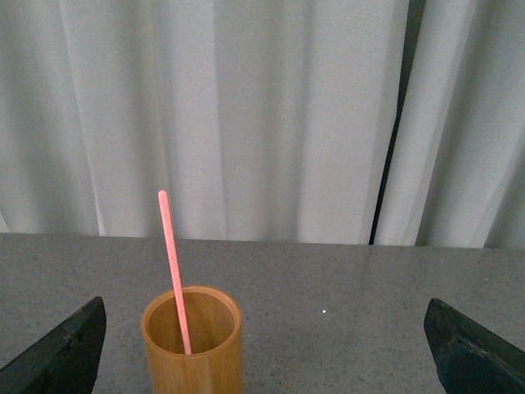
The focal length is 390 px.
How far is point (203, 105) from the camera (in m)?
0.54
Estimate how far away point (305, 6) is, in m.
0.48
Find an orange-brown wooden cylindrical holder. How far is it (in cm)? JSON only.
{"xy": [198, 386], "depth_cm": 29.1}
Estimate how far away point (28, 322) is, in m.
0.49
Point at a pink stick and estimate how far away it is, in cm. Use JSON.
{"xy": [181, 298], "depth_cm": 33.2}
